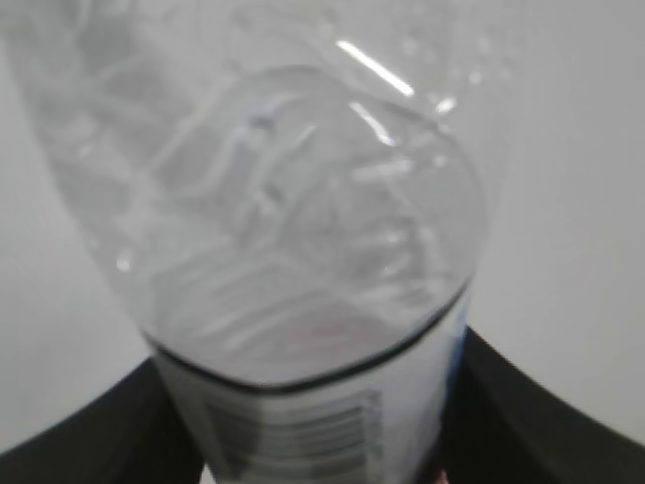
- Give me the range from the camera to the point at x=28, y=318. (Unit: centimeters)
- 25.9 centimeters
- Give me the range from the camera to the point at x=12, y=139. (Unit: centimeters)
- 31.4 centimeters
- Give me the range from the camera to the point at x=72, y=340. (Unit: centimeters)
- 27.0 centimeters
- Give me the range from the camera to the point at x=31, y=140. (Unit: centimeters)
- 32.3 centimeters
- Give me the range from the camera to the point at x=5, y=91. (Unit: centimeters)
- 33.1 centimeters
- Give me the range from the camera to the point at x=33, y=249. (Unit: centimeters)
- 28.2 centimeters
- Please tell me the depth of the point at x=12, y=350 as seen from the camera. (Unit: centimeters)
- 24.3 centimeters
